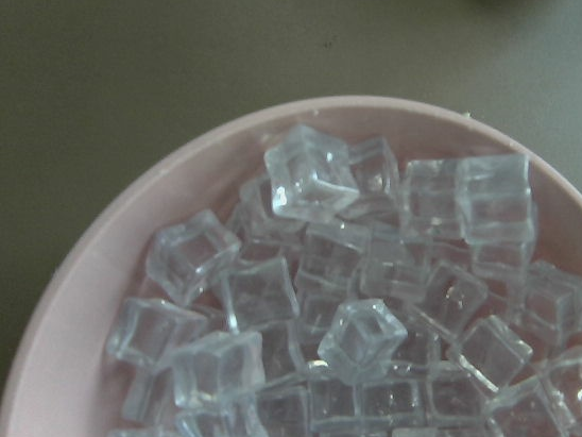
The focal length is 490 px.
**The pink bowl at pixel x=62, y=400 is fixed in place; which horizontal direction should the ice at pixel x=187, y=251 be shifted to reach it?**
left

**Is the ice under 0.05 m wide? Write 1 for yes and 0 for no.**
1

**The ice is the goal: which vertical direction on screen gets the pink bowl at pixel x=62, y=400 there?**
up

